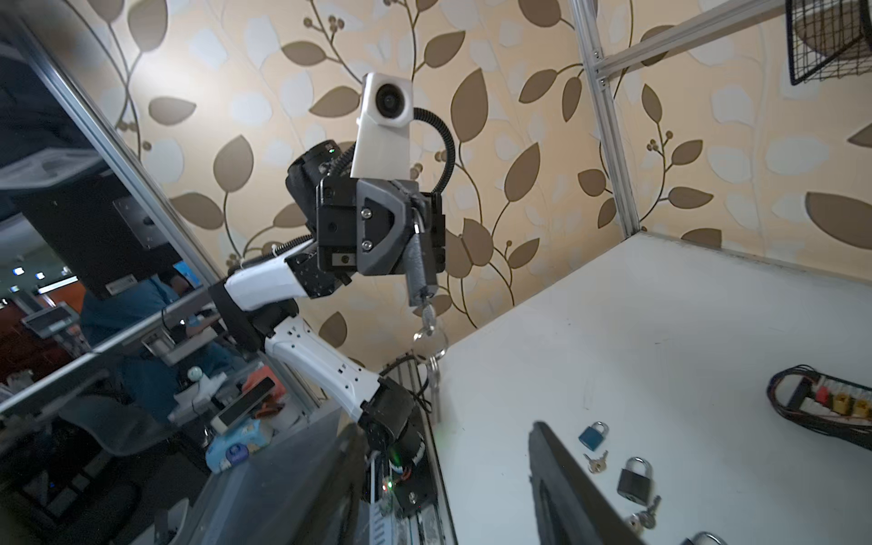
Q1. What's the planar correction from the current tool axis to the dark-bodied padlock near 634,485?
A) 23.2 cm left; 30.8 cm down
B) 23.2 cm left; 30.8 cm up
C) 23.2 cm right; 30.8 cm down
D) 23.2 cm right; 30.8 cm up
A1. C)

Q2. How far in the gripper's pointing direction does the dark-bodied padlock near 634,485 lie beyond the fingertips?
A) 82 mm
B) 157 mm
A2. B)

